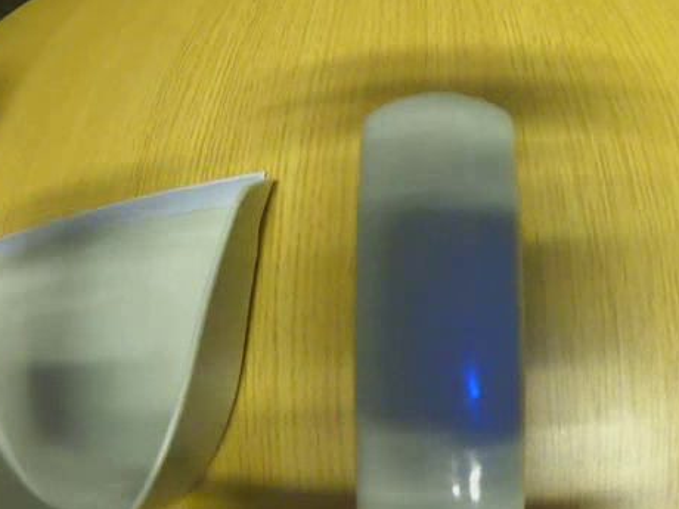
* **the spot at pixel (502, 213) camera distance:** 3.6 inches.
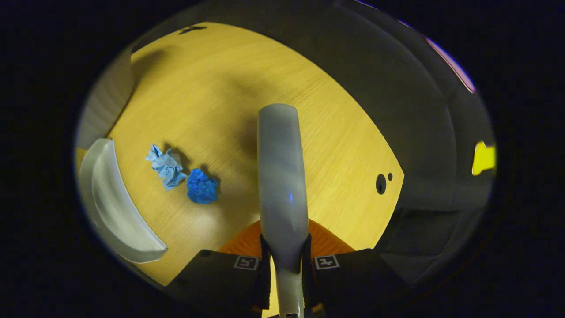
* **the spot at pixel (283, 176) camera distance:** 3.9 inches.
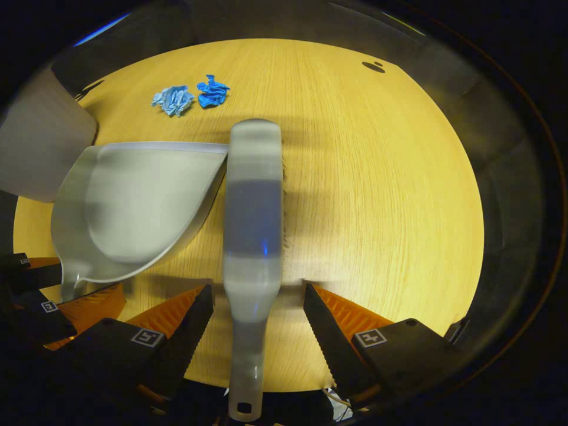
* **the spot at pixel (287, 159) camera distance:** 7.1 inches.
